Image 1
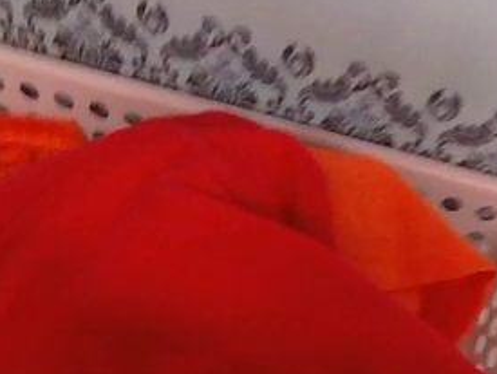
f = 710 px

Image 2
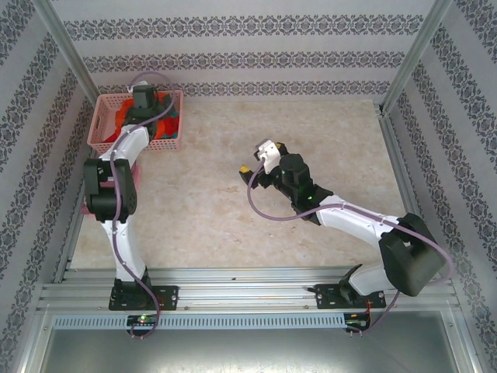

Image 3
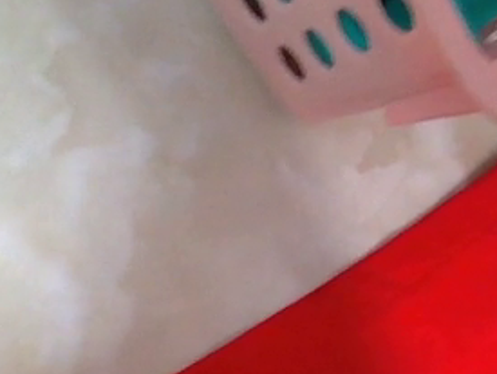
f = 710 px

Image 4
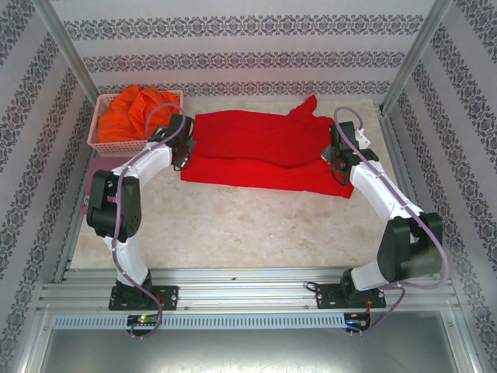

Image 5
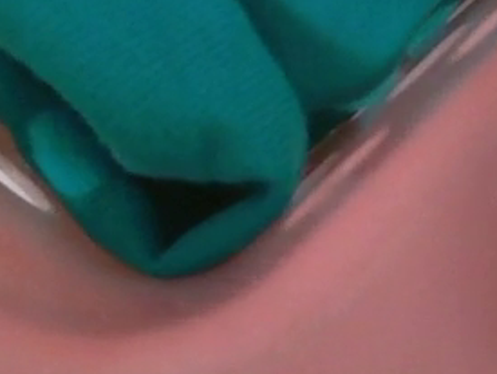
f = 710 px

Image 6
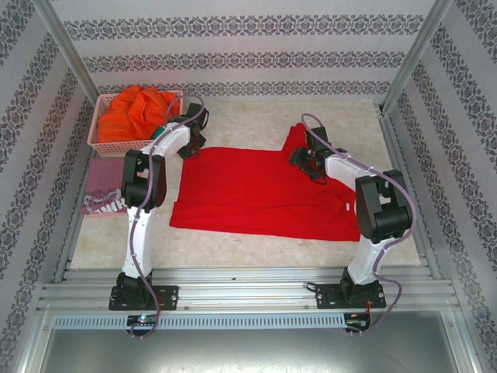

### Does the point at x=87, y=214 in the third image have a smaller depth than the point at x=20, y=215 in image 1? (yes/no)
Yes

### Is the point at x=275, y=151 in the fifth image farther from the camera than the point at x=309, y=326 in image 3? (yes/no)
No

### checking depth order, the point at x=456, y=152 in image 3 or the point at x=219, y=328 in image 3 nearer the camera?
The point at x=219, y=328 in image 3

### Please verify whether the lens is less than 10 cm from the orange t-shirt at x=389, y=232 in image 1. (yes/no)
No

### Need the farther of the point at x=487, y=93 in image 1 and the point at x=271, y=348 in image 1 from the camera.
The point at x=487, y=93 in image 1

